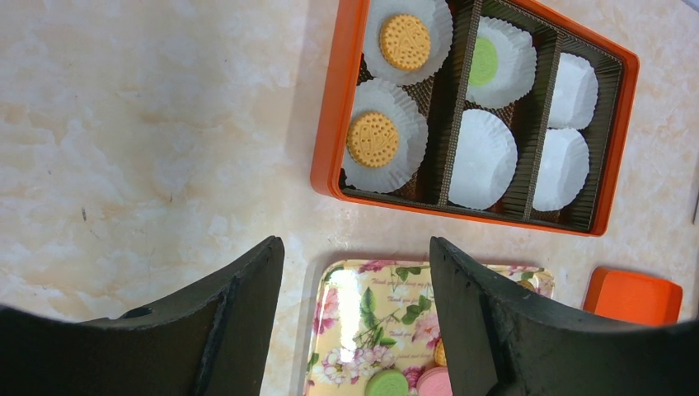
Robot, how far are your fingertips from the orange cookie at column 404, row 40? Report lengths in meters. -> approx 0.231 meters
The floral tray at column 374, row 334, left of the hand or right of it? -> For the floral tray at column 374, row 334, it's right.
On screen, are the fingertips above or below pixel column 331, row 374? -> The fingertips appear above pixel column 331, row 374 in the image.
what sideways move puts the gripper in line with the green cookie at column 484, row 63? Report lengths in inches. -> Something like 5.1 inches right.
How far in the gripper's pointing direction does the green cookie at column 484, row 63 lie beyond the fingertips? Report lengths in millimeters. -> Close to 251 millimeters.
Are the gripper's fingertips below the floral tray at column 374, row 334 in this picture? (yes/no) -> No.
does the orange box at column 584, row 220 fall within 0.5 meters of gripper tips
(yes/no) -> yes
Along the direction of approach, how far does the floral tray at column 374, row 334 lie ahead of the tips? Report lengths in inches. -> It's 1.6 inches.
